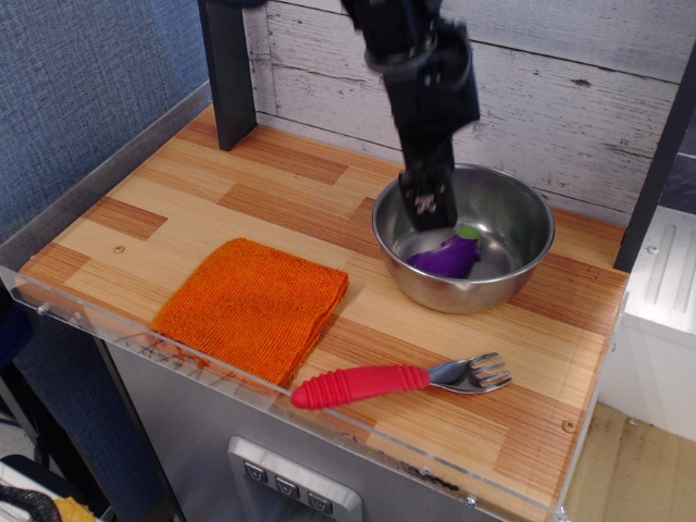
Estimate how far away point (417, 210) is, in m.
0.395
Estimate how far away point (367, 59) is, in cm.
35.4
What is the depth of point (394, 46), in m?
0.343
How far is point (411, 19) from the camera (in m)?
0.330
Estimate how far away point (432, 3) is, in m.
0.333
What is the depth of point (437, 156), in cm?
44.3
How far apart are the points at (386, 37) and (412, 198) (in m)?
0.090
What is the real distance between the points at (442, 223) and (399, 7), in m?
0.133
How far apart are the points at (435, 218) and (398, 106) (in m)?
0.074
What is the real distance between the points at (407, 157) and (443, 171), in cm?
2.3
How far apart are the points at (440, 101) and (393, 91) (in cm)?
2.7
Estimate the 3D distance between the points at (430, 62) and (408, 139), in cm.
4.5
